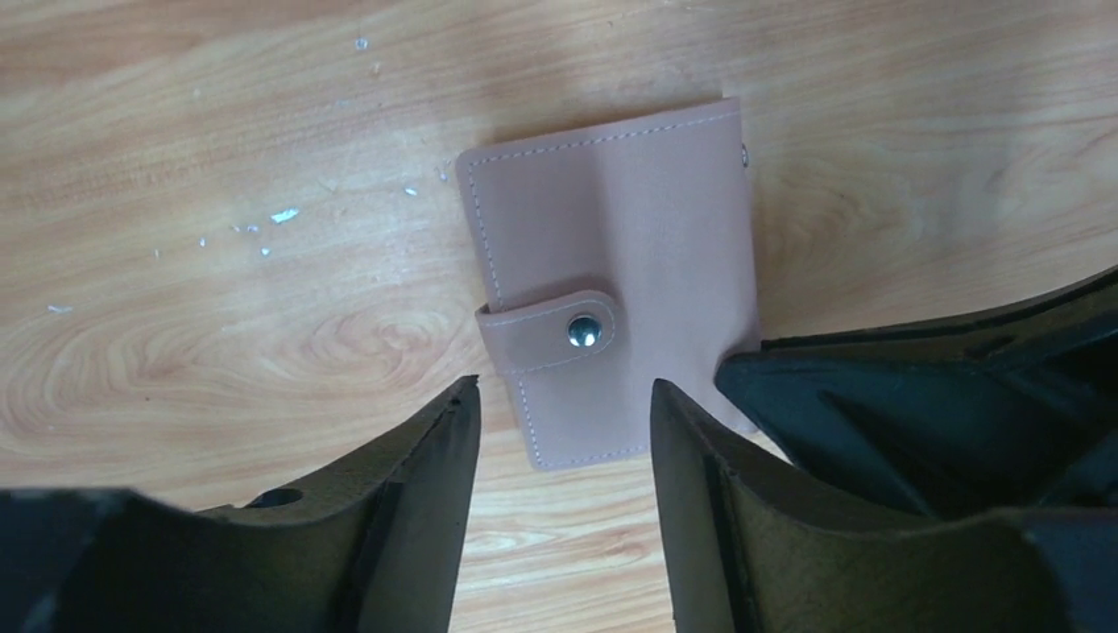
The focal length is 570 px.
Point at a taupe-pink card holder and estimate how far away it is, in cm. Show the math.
Location: (607, 205)
Opposite edges: (478, 316), (754, 263)
Apparent size = √((754 − 478)² + (316 − 263)²) = 281 px
Physical size ≈ 8.4 cm
Distance from the camera = focal length × physical size ÷ apparent size = 570 × 8.4 ÷ 281 = 17.0 cm
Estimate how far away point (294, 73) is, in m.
0.153
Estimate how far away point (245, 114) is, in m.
0.156
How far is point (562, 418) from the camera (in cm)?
18.5
